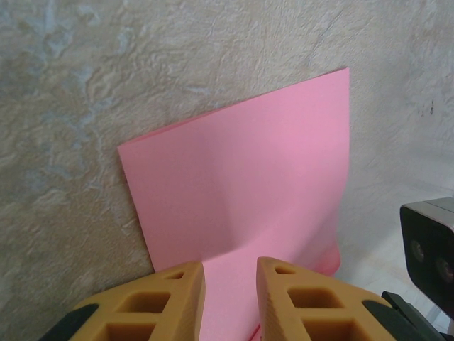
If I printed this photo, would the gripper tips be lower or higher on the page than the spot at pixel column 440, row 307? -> Higher.
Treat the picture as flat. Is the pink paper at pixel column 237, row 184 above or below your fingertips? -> Above.
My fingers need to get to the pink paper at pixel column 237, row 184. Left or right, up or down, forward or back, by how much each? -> 0.1 in right, 1.1 in up, 0.4 in forward.
